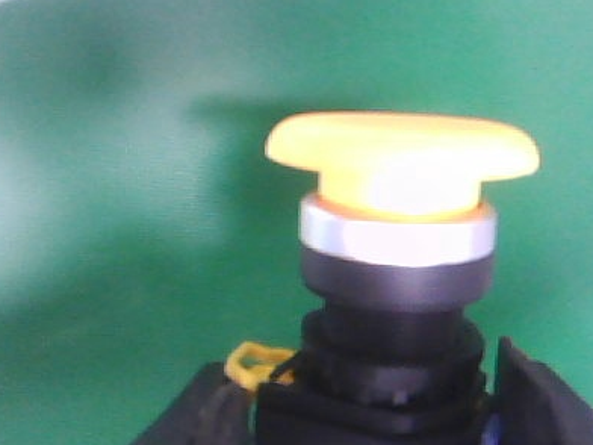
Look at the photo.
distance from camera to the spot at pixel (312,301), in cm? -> 17.4 cm
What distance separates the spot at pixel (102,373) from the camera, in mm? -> 166 mm
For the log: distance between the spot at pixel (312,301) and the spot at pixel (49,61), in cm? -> 7.5 cm
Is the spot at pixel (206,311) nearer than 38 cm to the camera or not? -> Yep
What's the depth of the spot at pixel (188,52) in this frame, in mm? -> 153 mm
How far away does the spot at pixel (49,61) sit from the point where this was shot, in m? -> 0.149 m
